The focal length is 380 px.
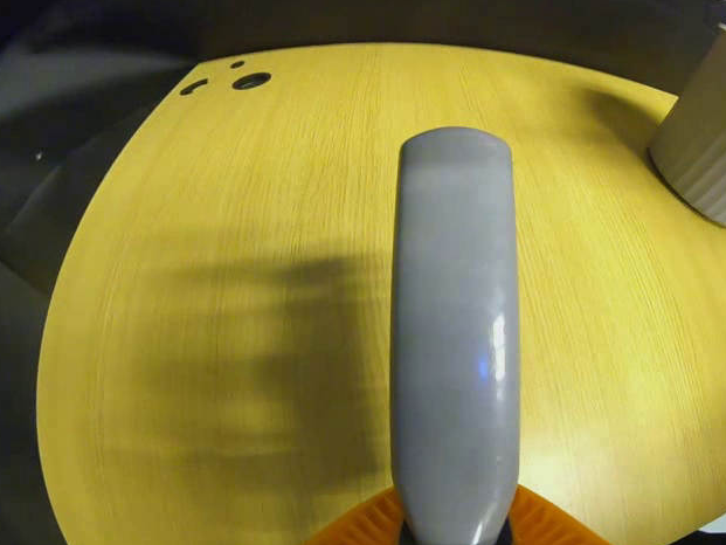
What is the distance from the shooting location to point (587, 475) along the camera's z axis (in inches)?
6.14

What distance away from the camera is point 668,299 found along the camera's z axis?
0.21m

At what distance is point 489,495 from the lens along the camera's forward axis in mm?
83

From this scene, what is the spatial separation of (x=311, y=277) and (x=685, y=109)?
1.226 ft

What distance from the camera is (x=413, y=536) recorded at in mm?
87

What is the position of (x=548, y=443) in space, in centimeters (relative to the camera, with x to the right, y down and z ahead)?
(10.0, 11.0, 17.0)

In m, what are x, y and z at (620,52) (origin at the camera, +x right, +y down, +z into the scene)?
(0.331, -0.388, 0.358)

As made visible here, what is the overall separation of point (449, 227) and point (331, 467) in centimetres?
15.3

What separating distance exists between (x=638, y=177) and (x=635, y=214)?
66 millimetres

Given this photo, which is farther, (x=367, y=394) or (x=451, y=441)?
(x=367, y=394)

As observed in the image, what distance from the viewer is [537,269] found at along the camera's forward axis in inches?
9.00

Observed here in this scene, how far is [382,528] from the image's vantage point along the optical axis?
0.09 meters

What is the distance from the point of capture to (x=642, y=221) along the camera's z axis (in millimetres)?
246

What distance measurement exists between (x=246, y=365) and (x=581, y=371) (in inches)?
7.97

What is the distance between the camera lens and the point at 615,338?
19.8 cm

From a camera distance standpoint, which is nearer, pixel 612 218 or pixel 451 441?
pixel 451 441

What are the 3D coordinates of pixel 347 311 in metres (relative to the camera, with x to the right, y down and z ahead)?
(-0.009, 0.026, 0.221)

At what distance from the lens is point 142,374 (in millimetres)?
209

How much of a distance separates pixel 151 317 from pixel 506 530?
0.811 ft

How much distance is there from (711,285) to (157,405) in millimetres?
428

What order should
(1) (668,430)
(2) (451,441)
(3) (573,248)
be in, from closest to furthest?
(2) (451,441)
(1) (668,430)
(3) (573,248)

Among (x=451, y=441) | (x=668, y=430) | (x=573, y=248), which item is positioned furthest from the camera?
(x=573, y=248)

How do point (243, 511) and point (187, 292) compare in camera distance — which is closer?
point (243, 511)
